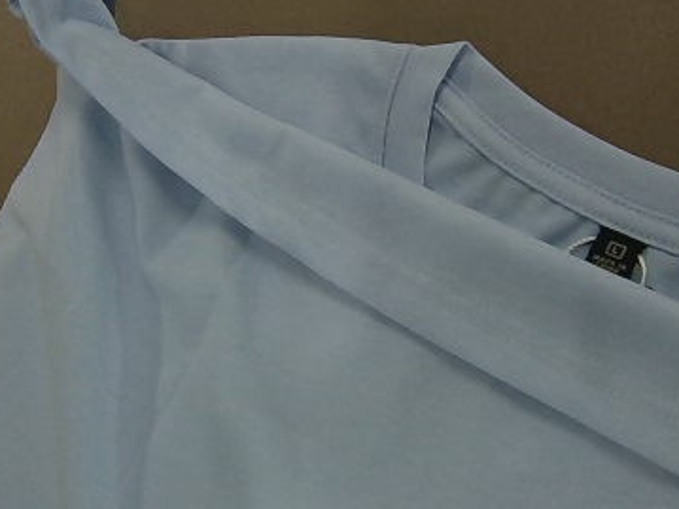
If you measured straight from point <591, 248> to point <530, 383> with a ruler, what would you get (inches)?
1.8
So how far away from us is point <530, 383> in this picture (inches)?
10.8
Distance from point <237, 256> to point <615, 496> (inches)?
6.2
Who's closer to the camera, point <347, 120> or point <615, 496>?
point <615, 496>
